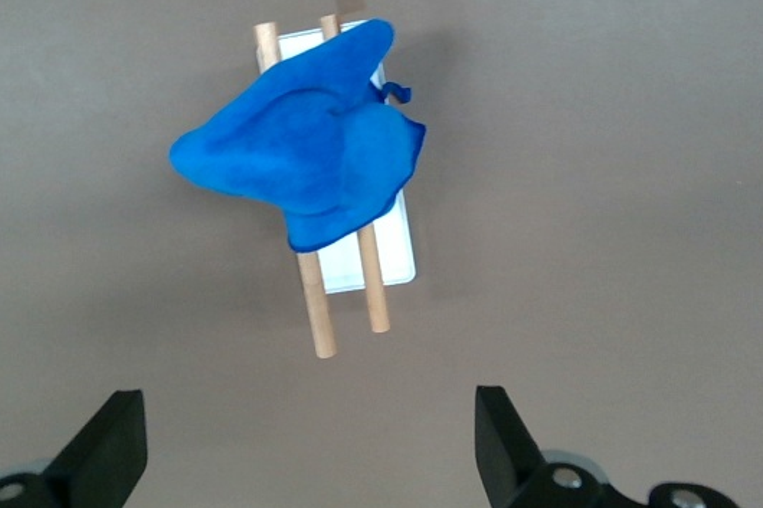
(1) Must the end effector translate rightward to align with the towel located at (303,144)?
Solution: No.
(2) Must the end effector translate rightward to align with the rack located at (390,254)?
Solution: Yes.
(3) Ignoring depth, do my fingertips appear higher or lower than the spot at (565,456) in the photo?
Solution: Higher.
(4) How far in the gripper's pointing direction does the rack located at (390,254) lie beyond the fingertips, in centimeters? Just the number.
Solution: 35.3
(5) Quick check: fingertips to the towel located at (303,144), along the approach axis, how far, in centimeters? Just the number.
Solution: 19.1
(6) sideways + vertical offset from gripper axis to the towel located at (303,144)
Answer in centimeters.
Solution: left by 1.8 and up by 7.3
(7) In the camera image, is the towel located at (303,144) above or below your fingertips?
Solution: Above.
